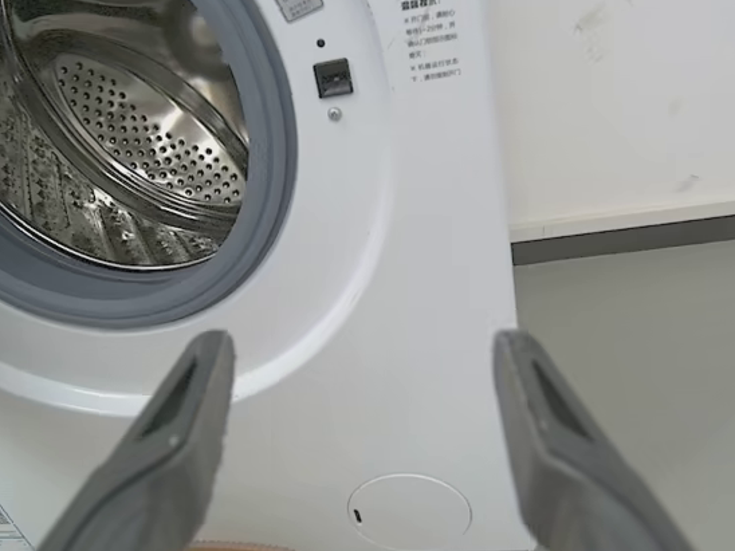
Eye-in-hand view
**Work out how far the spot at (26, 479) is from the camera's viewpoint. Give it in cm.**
The spot at (26, 479) appears at a camera distance of 64.1 centimeters.

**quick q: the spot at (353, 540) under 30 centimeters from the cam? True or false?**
false

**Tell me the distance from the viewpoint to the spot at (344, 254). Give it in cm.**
From the lens, the spot at (344, 254) is about 49.1 centimeters away.

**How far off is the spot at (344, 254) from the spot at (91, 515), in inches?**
The estimated distance from the spot at (344, 254) to the spot at (91, 515) is 16.5 inches.

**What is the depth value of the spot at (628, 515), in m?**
The spot at (628, 515) has a depth from the camera of 0.074 meters.

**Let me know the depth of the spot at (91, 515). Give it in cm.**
Seen from the camera, the spot at (91, 515) lies at a depth of 7.5 centimeters.

